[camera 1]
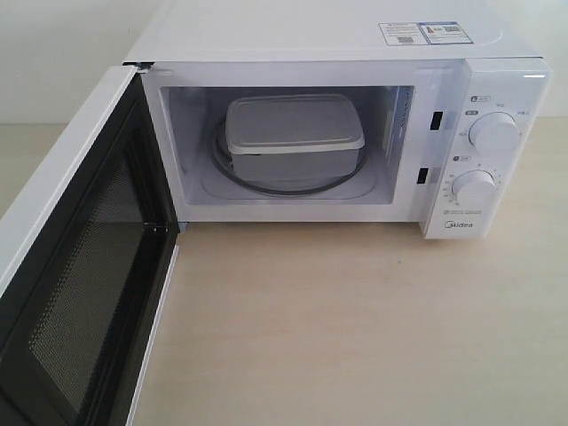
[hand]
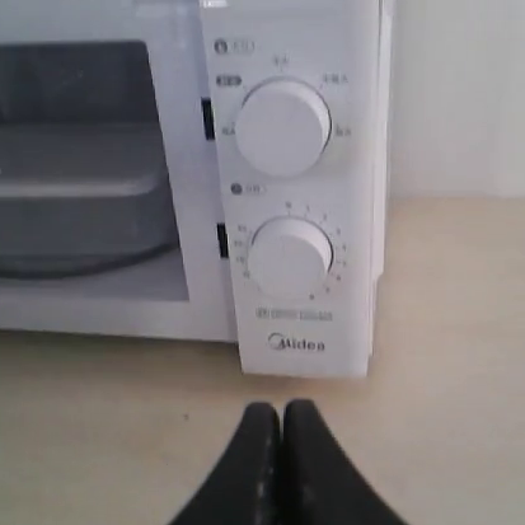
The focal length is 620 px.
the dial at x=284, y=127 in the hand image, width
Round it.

4 centimetres

